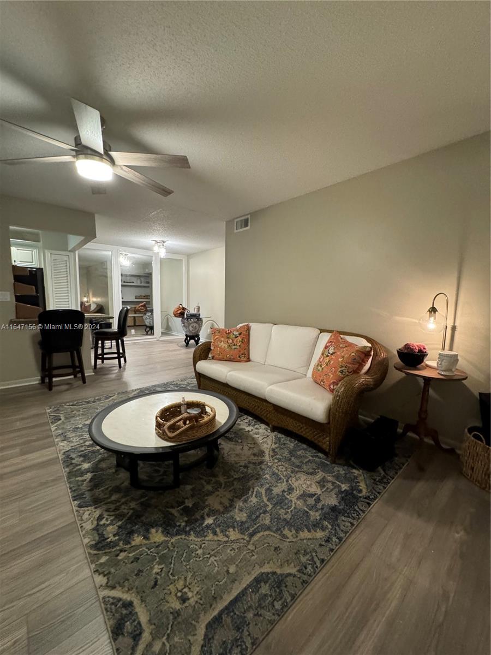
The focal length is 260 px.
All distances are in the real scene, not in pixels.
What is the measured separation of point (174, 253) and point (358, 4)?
22.0 ft

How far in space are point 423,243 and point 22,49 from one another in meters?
2.90

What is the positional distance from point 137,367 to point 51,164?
121 inches

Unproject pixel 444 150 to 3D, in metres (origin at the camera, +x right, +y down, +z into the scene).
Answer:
(1.61, -1.43, 2.07)

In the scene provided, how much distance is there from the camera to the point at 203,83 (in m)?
1.49

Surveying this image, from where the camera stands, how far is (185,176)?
8.81ft

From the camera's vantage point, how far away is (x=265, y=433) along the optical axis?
2355mm

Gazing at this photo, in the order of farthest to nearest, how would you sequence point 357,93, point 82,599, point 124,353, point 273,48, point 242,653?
point 124,353 → point 357,93 → point 273,48 → point 82,599 → point 242,653

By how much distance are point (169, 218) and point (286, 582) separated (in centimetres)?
440

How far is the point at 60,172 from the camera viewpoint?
8.68ft

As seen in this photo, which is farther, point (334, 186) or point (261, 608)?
point (334, 186)

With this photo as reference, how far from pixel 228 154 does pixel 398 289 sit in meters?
1.96

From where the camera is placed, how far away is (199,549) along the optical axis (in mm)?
1244

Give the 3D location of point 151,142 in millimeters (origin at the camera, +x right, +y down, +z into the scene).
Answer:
(-762, -1504, 2082)

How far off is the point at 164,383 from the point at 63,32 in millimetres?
3290

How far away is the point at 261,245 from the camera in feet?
12.0

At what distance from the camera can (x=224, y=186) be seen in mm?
2928

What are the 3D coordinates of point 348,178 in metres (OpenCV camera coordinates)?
(1.07, -1.55, 2.66)

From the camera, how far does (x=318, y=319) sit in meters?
3.03

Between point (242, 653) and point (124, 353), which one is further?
point (124, 353)

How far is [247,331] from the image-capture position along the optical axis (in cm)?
333

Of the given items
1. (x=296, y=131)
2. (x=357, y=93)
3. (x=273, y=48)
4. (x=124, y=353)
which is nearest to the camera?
(x=273, y=48)
